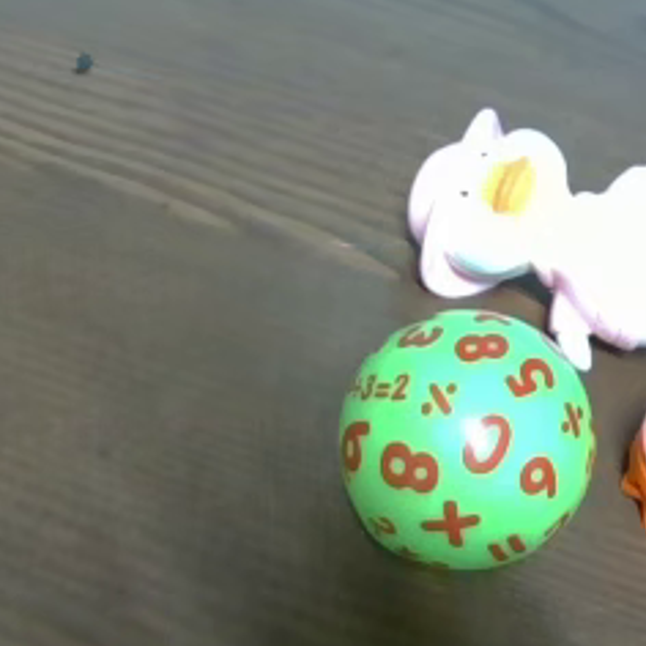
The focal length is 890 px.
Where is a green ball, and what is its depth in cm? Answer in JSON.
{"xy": [463, 417], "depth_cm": 20.1}
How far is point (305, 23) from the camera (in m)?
0.42
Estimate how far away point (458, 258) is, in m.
0.29
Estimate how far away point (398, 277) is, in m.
0.32
